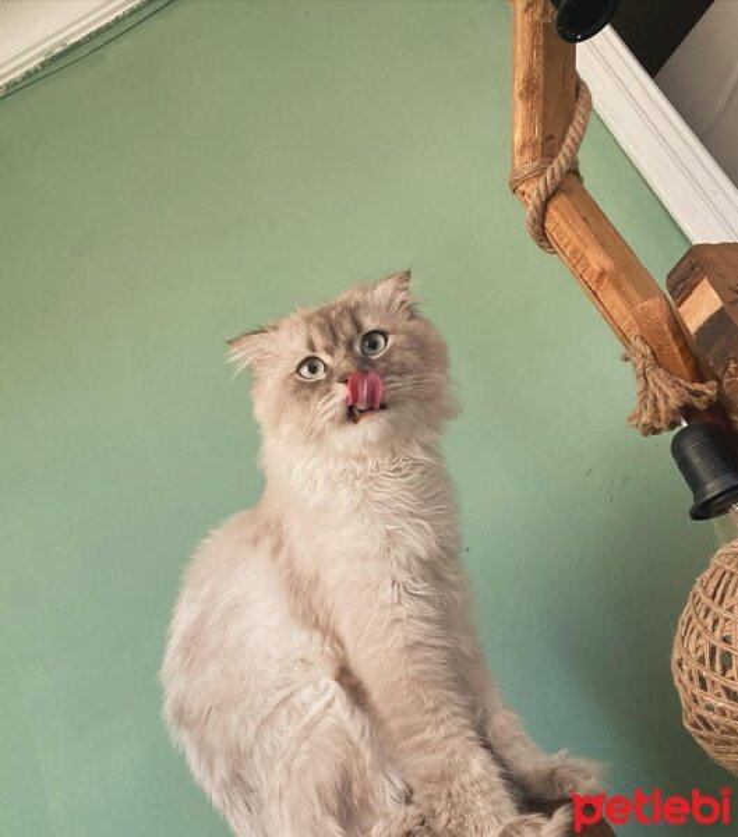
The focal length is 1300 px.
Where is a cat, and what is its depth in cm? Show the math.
Pixel: (349, 607)
Opposite edges: (324, 306), (370, 833)
Size in pixels = √((370 - 324)² + (833 - 306)²) = 529 px
Physical size ≈ 32.0 cm
Depth = focal length · physical size / size in pixels = 1300 · 32.0 / 529 = 78.6 cm
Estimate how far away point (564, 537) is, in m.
0.910
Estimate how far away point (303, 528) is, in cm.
80.8
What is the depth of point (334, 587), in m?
0.778
